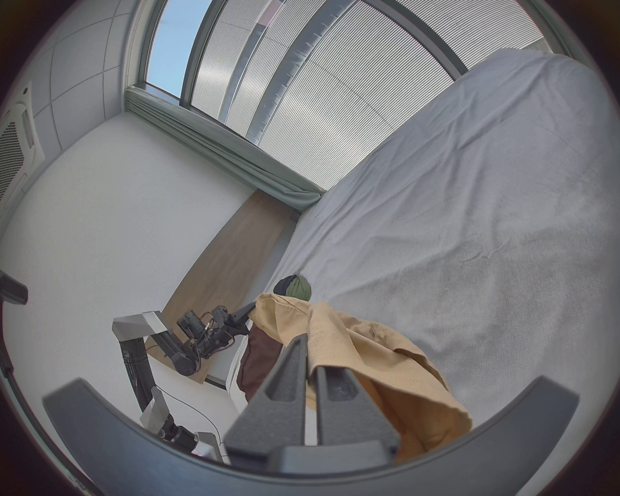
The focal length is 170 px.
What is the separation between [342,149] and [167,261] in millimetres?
1417

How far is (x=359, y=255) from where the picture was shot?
1.451ft

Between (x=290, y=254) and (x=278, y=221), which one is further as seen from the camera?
(x=278, y=221)

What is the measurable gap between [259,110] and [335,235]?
1170mm

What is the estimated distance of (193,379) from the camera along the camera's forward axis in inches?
25.22

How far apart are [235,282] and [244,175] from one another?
869mm

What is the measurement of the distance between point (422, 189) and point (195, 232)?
1.287 metres

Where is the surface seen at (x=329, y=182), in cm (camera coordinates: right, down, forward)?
(16.6, -53.9, 131.7)

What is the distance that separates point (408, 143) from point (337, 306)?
70.3 centimetres

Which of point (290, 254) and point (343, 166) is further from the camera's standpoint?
point (343, 166)

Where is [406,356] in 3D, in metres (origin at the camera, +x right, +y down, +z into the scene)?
(0.104, 0.116, 0.145)

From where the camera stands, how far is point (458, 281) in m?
0.188

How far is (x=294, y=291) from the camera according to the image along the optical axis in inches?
23.34

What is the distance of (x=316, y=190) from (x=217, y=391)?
1539 mm

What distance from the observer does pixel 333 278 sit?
1.594ft

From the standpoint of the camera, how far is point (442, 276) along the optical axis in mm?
215

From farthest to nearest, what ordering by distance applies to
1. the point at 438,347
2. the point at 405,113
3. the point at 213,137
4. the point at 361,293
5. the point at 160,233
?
the point at 213,137, the point at 160,233, the point at 405,113, the point at 361,293, the point at 438,347

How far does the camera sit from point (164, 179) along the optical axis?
1.032 m

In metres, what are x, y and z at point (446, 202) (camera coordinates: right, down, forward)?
(0.278, -0.092, 0.274)

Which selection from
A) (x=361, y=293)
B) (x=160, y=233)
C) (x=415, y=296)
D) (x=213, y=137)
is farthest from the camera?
(x=213, y=137)

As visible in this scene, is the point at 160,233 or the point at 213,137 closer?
the point at 160,233

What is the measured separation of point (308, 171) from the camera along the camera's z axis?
130.0cm

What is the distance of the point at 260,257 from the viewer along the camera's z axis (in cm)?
119.1
